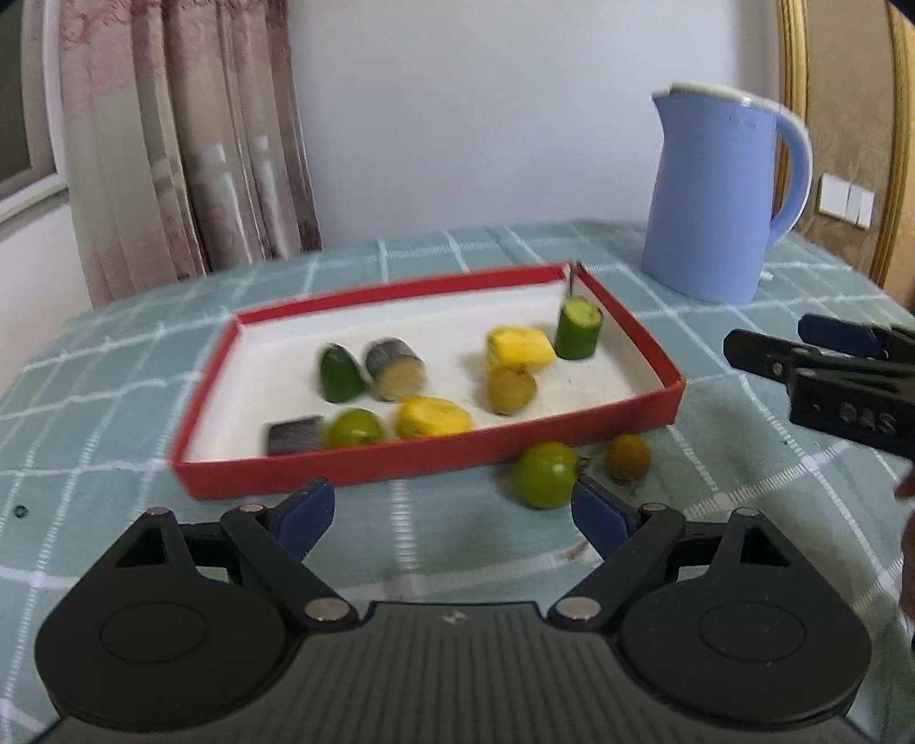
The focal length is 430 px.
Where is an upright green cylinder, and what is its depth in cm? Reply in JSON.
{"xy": [579, 328], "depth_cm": 29.7}
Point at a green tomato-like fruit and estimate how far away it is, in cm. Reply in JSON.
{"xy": [546, 474], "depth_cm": 20.4}
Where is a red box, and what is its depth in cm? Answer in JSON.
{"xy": [429, 464], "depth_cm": 22.9}
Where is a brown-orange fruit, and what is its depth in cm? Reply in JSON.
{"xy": [628, 456], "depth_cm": 21.7}
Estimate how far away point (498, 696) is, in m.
0.043
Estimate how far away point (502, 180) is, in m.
1.111
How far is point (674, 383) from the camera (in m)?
0.246
